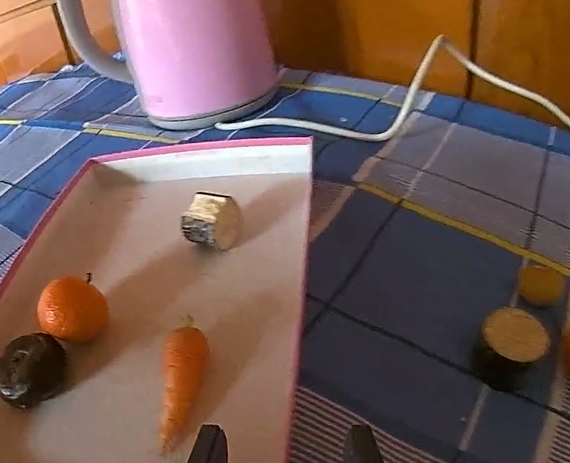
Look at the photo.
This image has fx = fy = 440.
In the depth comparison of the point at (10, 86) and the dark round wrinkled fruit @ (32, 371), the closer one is the dark round wrinkled fruit @ (32, 371).
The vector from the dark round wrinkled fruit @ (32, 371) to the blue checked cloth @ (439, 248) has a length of 9.6 inches.
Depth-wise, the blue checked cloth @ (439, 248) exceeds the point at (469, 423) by 3.5 inches.
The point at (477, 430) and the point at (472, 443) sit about 0.3 inches from each other.
